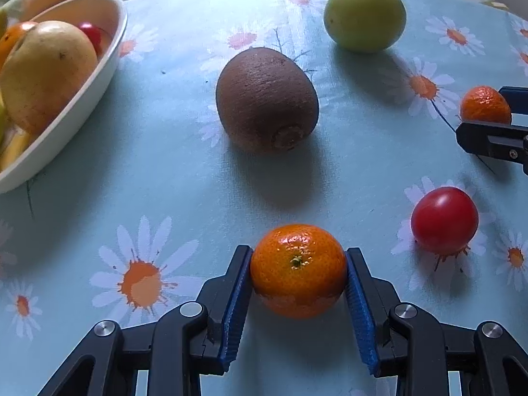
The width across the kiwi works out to 5 centimeters.
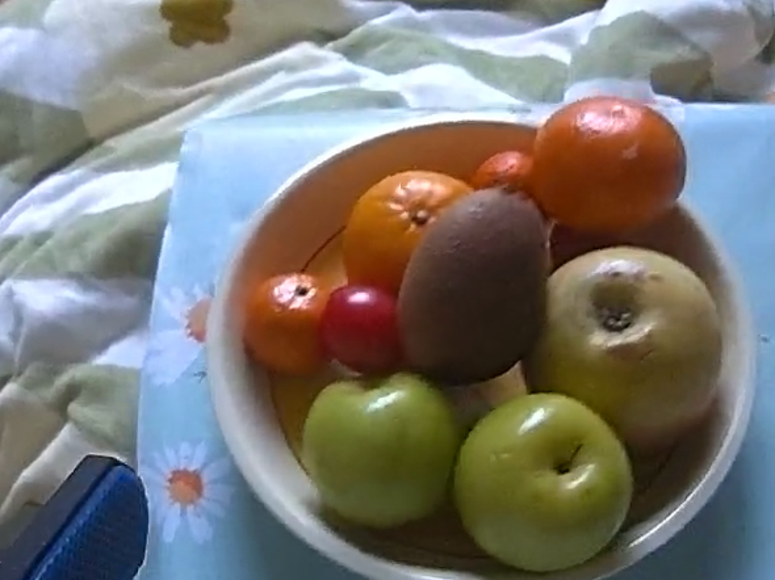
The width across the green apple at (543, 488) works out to 5 centimeters.
